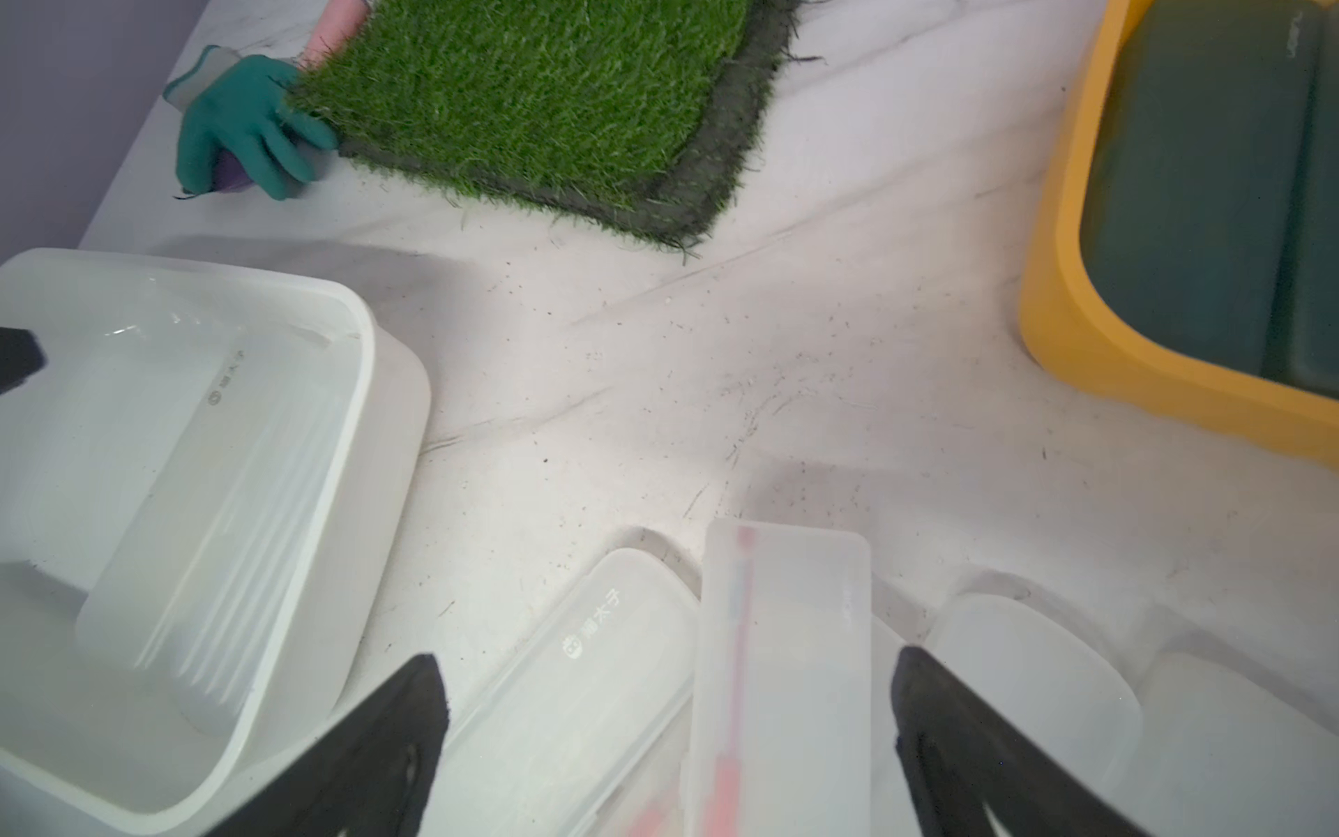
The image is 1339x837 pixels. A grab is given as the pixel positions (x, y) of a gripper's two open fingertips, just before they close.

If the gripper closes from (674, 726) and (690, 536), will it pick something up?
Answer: No

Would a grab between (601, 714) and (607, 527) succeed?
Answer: Yes

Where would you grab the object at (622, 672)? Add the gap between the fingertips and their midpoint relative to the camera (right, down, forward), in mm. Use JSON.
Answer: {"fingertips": [[527, 620], [674, 636]], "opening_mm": 83, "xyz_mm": [-33, 108, 249]}

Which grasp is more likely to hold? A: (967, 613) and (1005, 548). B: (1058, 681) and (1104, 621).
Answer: B

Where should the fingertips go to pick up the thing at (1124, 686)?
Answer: [[1068, 679], [1107, 633]]

